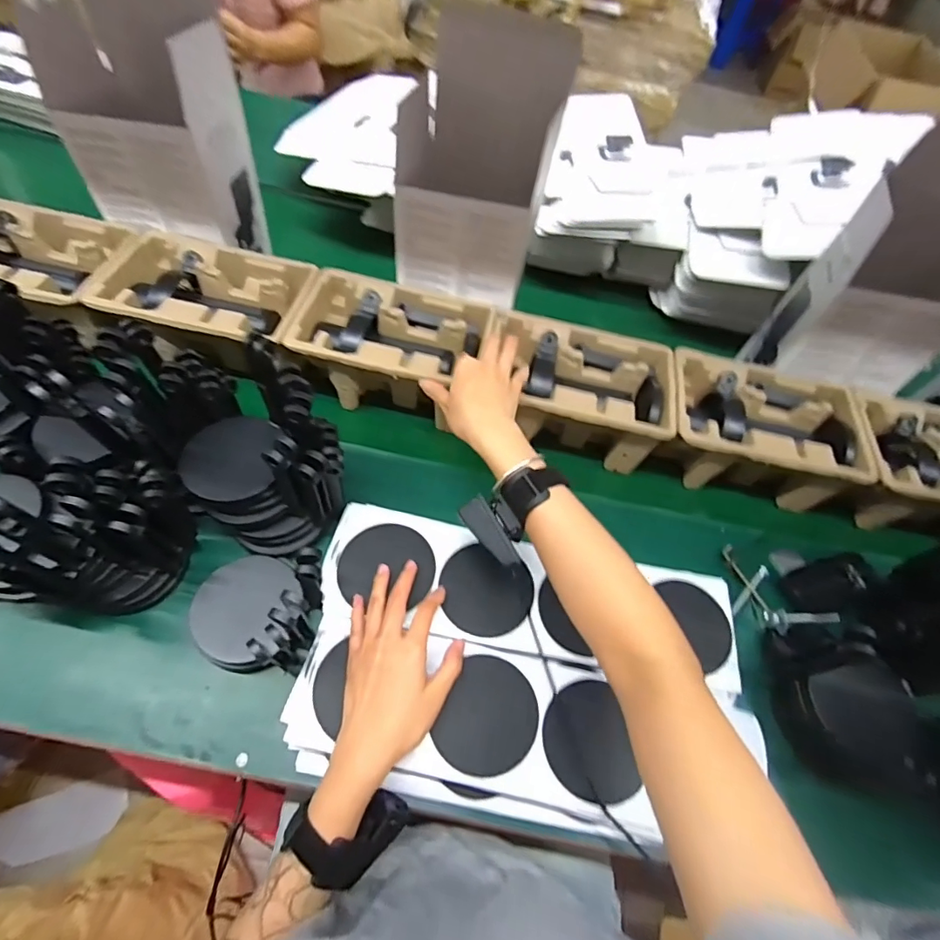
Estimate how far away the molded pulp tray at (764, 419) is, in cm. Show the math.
Edges: (676, 423), (876, 468)
Real span: about 25.5 cm
Apparent span = sqrt((876 - 676)^2 + (468 - 423)^2) = 205 px
Focal length: about 490 px
Depth = focal length * real span / apparent span = 490 * 25.5 / 205 = 61.0 cm
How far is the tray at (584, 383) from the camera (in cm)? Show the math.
Edges: (494, 325), (674, 370)
Real span: about 23.3 cm
Apparent span = sqrt((674 - 494)^2 + (370 - 325)^2) = 186 px
Depth = focal length * real span / apparent span = 490 * 23.3 / 186 = 61.4 cm
